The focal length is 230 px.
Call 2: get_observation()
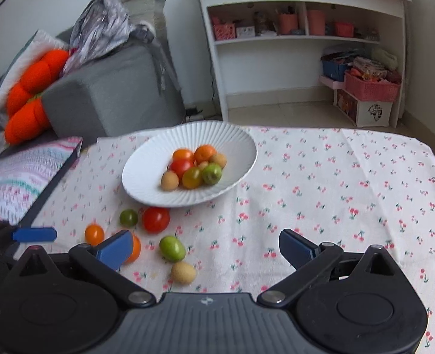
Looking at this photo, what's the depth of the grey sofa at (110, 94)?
52.9 cm
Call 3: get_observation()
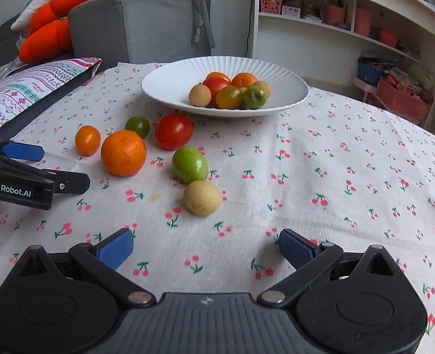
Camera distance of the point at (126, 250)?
11.6 cm
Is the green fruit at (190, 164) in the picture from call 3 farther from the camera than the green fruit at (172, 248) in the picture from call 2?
no
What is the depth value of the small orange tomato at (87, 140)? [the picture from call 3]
20.3 cm
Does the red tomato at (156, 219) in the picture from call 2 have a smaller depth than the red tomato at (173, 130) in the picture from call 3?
no
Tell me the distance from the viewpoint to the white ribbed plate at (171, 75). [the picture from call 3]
29.6 cm
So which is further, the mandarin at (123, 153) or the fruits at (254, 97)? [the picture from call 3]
the fruits
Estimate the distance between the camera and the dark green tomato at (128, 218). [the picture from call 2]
29.0 cm
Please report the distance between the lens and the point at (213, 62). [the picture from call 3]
33.2 cm
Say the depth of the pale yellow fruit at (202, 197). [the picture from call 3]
15.3 cm
